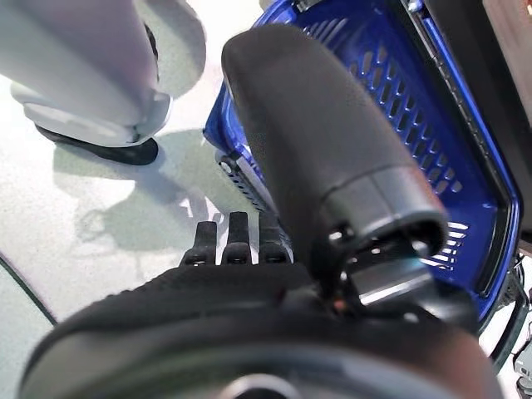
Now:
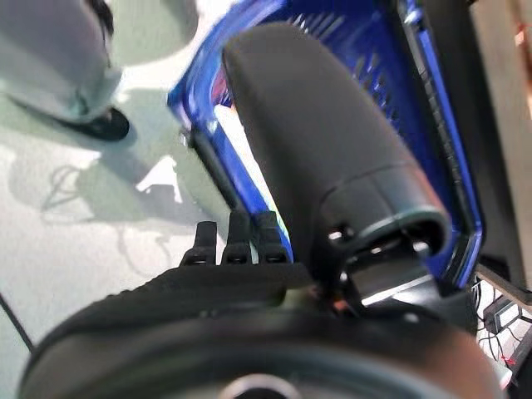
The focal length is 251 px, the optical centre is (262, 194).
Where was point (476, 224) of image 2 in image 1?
[512, 196]
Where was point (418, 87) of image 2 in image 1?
[432, 71]
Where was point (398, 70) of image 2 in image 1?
[409, 57]
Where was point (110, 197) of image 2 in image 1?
[146, 220]
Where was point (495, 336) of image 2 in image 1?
out of view
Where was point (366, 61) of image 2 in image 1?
[375, 54]
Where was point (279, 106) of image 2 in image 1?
on the gripper
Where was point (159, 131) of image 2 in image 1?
[182, 152]
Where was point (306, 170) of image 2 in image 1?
on the gripper
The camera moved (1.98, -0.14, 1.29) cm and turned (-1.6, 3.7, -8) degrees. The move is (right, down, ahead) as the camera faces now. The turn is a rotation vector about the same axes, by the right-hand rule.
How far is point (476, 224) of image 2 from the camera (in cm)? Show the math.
In image 1: (512, 196)
Lens distortion: small
Without the rotation = (512, 196) rotated by (1.6, -3.7, 8) degrees = (479, 221)
Shift in x = 479 - 476 = 3 px, too small to triangulate
Depth by eye ~ 37.3 cm
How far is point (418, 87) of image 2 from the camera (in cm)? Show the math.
In image 1: (432, 71)
Lens distortion: small
Without the rotation = (432, 71) rotated by (1.6, -3.7, 8) degrees = (426, 91)
Shift in x = 426 - 418 = 8 px, too small to triangulate
Depth by eye ~ 32.5 cm
